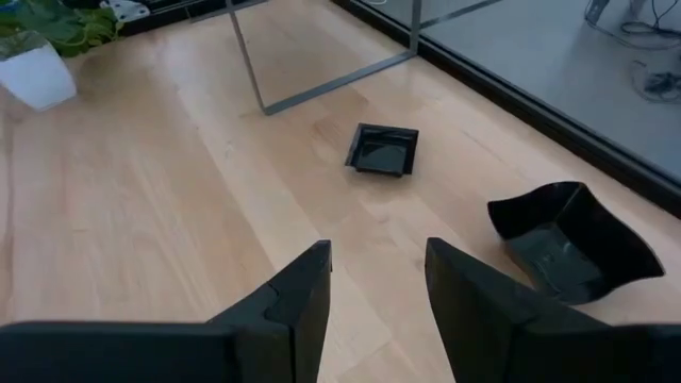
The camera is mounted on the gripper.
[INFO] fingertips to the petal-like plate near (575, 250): 24 centimeters
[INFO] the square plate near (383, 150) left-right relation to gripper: right
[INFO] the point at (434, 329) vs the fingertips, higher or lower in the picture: lower
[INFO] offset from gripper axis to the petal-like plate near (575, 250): right by 17 centimeters; down by 8 centimeters
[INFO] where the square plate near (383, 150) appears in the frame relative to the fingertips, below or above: above
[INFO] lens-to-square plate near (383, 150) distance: 34 centimeters
